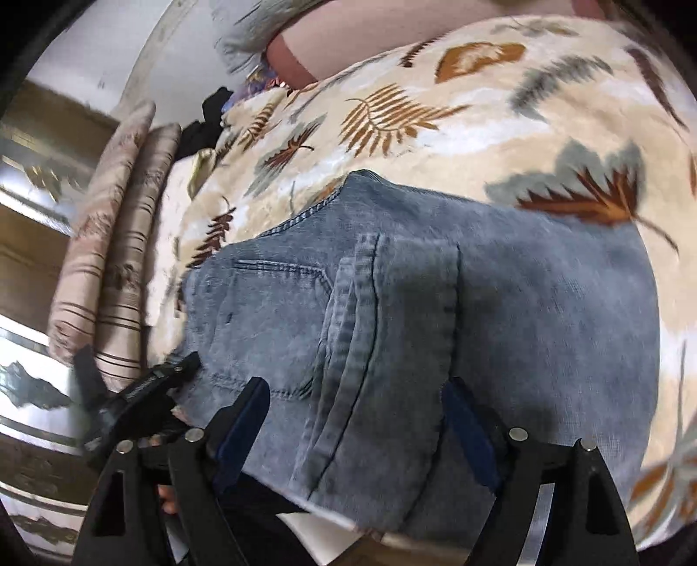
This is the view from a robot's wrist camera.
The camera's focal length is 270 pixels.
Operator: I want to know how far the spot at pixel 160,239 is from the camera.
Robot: 48.5cm
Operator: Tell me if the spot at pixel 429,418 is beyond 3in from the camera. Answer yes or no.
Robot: yes
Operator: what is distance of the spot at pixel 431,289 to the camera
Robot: 13.7cm
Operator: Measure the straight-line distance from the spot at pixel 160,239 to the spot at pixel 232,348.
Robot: 47.7cm
